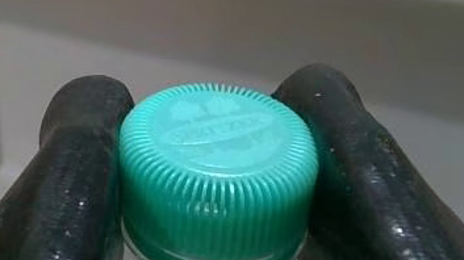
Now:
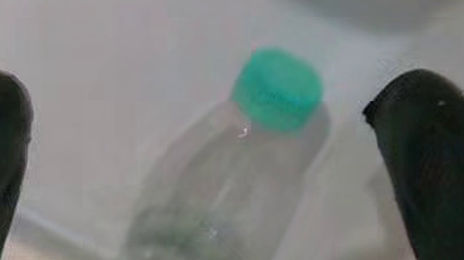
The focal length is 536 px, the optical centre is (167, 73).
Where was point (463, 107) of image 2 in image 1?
on the gripper
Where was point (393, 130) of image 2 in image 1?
on the gripper
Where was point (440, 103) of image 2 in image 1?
on the gripper
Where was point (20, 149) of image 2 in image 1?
on the gripper
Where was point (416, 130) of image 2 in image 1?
on the gripper
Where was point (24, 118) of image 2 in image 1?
on the gripper
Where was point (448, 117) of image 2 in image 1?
on the gripper
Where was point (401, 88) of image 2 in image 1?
on the gripper
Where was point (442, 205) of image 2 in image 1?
on the gripper
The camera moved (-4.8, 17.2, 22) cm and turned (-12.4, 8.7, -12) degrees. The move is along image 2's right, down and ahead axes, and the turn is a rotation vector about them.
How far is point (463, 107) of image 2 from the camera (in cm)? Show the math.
In image 1: it moves with the camera, so can't triangulate
Depth: about 8.2 cm
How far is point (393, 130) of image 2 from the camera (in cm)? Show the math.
In image 1: it moves with the camera, so can't triangulate
Depth: about 9.3 cm
